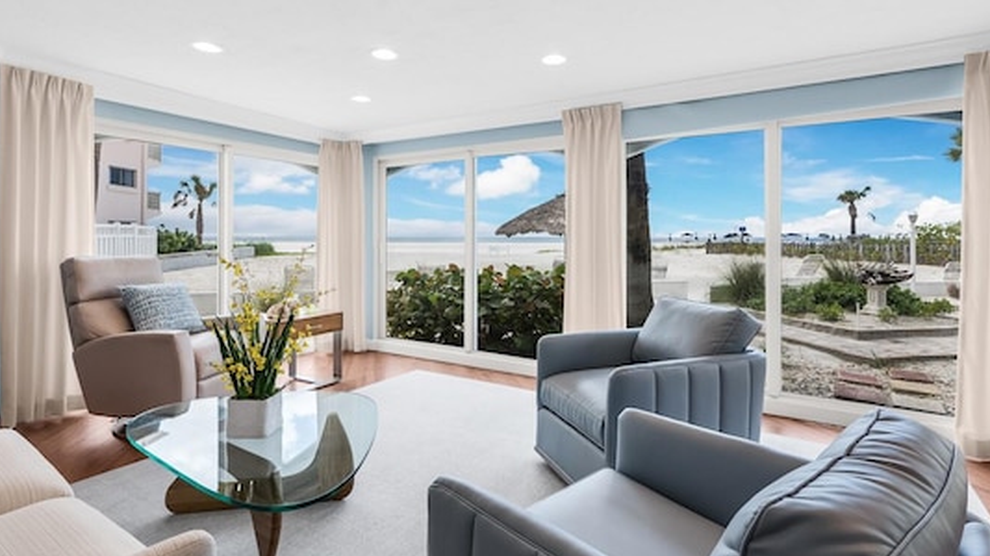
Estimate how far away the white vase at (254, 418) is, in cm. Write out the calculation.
Opposite edges: (225, 416), (282, 416)
Real span ≈ 22.9 cm
Apparent span = 282 − 225 = 57 px
Focal length ≈ 530 px
Depth = focal length × real span ÷ apparent span = 530 × 22.9 ÷ 57 = 212.9 cm
